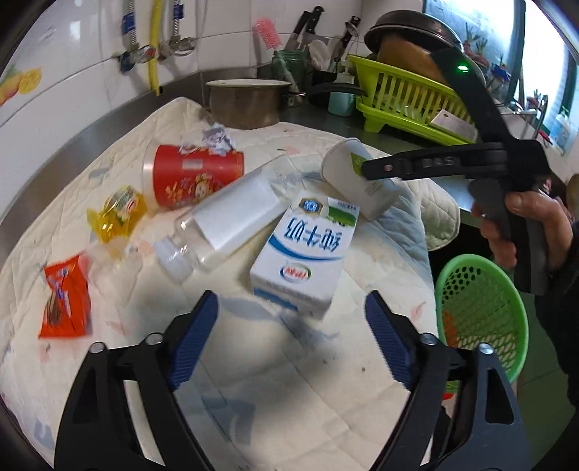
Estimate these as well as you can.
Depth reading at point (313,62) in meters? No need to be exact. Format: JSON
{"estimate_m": 0.51}
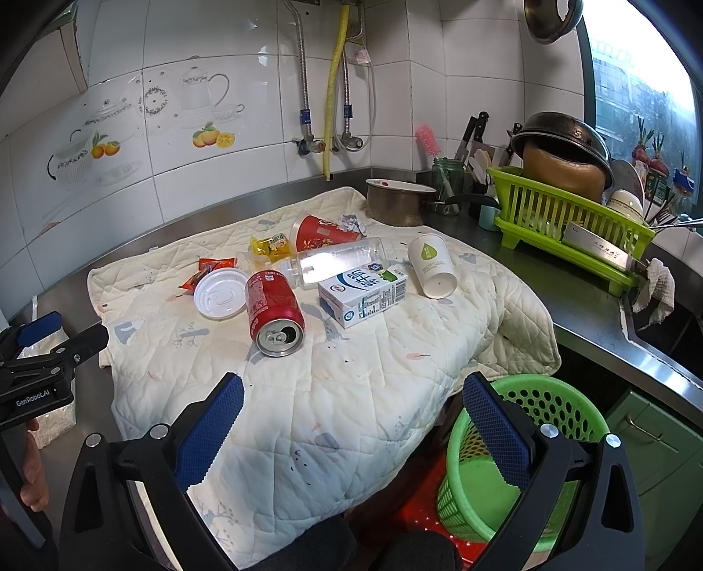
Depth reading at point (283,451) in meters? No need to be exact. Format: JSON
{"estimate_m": 0.21}
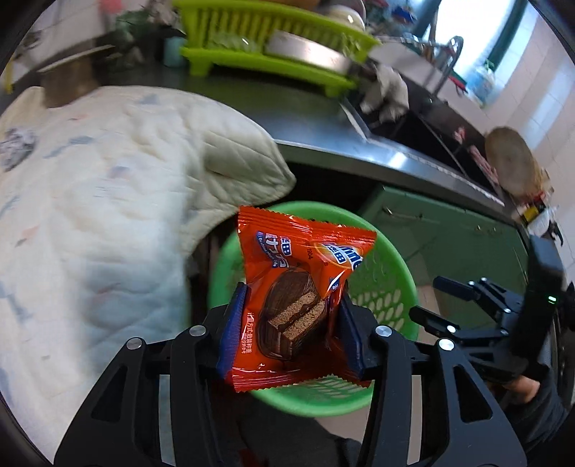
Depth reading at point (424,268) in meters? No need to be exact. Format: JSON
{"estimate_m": 0.80}
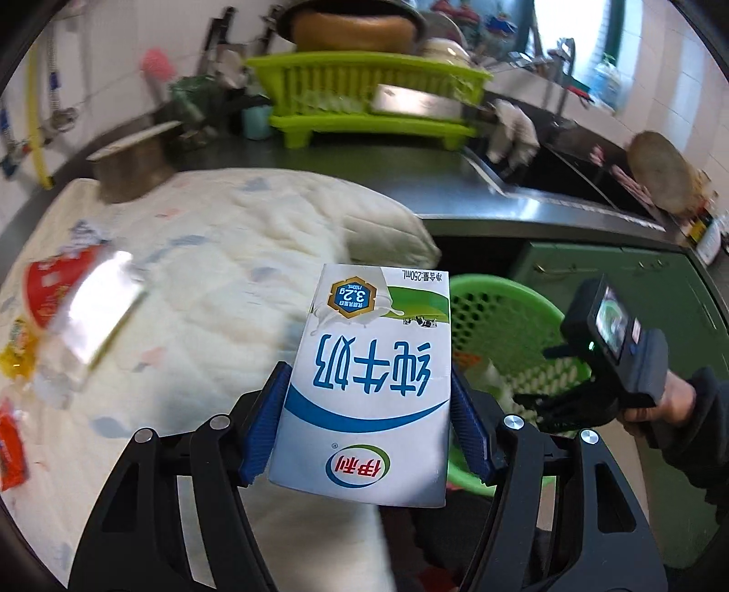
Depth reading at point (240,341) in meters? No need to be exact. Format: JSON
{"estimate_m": 0.19}
